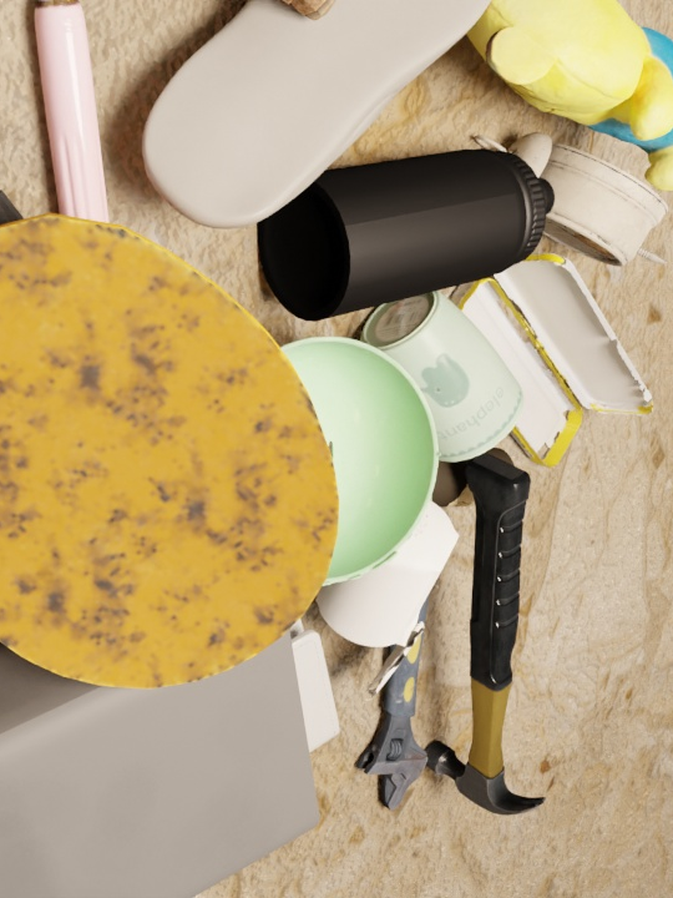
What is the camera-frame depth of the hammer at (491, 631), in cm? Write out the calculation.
Edges: (482, 454), (498, 813)
Physical size across the view ≈ 27.8 cm
Size in pixels = √((498 − 482)² + (813 − 454)²) = 359 px
Focal length ≈ 1140 px
Distance from the camera = focal length × physical size / size in pixels = 1140 × 27.8 / 359 = 88.3 cm
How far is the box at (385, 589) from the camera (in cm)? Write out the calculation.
Edges: (335, 633), (457, 532)
Physical size across the view ≈ 11.3 cm
Size in pixels = √((457 − 335)² + (633 − 532)²) = 158 px
Distance from the camera = focal length × physical size / size in pixels = 1140 × 11.3 / 158 = 81.5 cm
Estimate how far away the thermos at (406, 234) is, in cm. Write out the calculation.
Edges: (258, 259), (552, 187)
Physical size across the view ≈ 19.3 cm
Size in pixels = √((552 − 258)² + (259 − 187)²) = 303 px
Distance from the camera = focal length × physical size / size in pixels = 1140 × 19.3 / 303 = 72.6 cm
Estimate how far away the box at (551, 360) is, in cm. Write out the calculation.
Edges: (460, 288), (557, 464)
Physical size across the view ≈ 15.6 cm
Size in pixels = √((557 − 460)² + (464 − 288)²) = 201 px
Distance from the camera = focal length × physical size / size in pixels = 1140 × 15.6 / 201 = 88.5 cm
